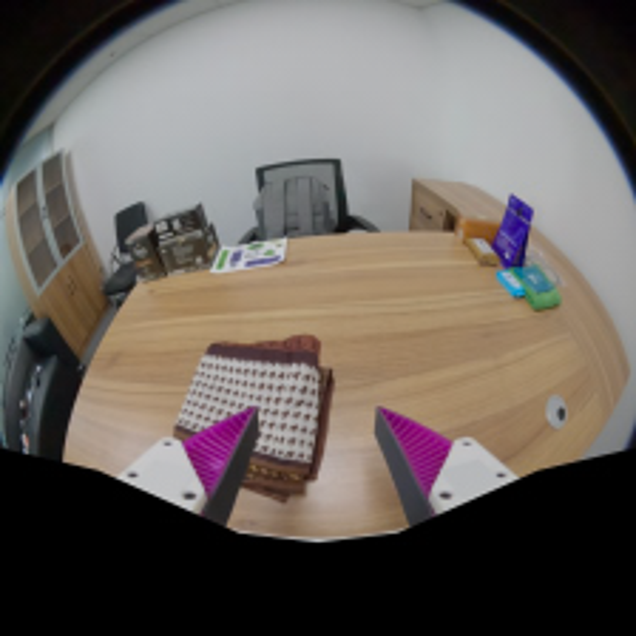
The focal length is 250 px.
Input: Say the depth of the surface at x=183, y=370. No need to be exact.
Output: 14 inches.
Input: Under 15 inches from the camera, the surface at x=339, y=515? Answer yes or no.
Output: Yes.
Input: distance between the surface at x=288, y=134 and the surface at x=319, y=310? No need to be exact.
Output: 56 inches.
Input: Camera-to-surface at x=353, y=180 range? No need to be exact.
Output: 59 inches.
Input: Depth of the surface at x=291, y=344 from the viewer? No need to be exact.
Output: 11 inches.
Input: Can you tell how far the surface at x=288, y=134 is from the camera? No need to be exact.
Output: 50 inches.
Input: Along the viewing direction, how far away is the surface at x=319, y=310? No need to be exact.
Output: 18 inches.
